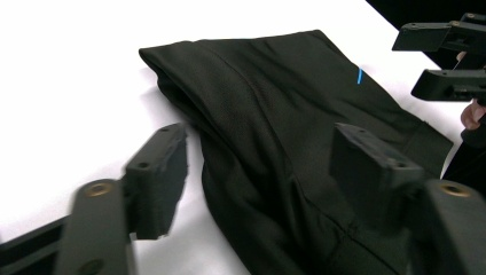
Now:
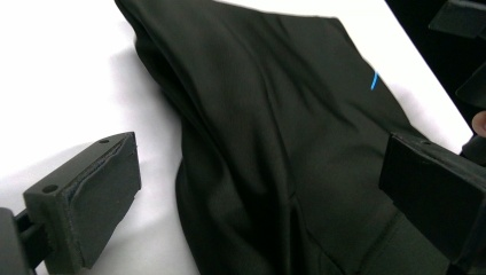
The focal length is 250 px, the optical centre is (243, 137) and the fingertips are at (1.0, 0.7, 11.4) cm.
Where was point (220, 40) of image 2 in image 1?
[218, 69]
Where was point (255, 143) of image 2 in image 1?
[253, 137]
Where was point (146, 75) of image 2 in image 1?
[169, 105]
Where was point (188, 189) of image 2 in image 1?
[211, 180]
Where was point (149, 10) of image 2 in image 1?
[165, 58]
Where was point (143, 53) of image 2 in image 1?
[164, 88]
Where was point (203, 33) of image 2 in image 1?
[205, 66]
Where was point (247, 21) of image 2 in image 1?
[237, 49]
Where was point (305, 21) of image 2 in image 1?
[289, 38]
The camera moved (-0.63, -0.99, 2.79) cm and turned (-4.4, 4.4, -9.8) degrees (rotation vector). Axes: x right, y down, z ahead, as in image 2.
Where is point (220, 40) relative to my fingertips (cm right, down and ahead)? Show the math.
Match in image 1: (218, 69)
Lens distortion: small
Corrected for the turn = (218, 69) rotated by (4.4, -4.4, 9.8) degrees = (212, 42)
Shift in x = 212 - 220 = -8 px, too small to triangulate
Depth by eye ~ 8.5 cm
Right of the camera = (x - centre x) * depth / focal length = (220 - 243) * 8.5 / 250 = -0.8 cm
Down from the camera = (y - centre y) * depth / focal length = (40 - 137) * 8.5 / 250 = -3.3 cm
Offset = (right, down, depth) - fingertips = (-0.8, -3.3, 8.5) - (1.0, 0.7, 11.4) = (-1.8, -4.0, -2.9) cm
Between the fingers? no
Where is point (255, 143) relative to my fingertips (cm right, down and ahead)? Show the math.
Match in image 1: (253, 137)
Lens distortion: small
Corrected for the turn = (253, 137) rotated by (4.4, -4.4, 9.8) degrees = (235, 118)
Shift in y = 118 - 143 = -25 px
Pixels from centre = 118 - 137 = -19 px
Depth = (focal length * move down - pixels from centre * move ahead) / shift = (250 * (-0.99) - (-19) * 2.79) / (-25) = (-247.5 - (-53.01)) / (-25) = -194.49 / (-25) = 7.8 cm
Right of the camera = (x - centre x) * depth / focal length = (255 - 243) * 7.8 / 250 = 0.4 cm
Down from the camera = (y - centre y) * depth / focal length = (143 - 137) * 7.8 / 250 = 0.2 cm
Offset = (right, down, depth) - fingertips = (0.4, 0.2, 7.8) - (1.0, 0.7, 11.4) = (-0.6, -0.5, -3.6) cm
Between the fingers? maybe
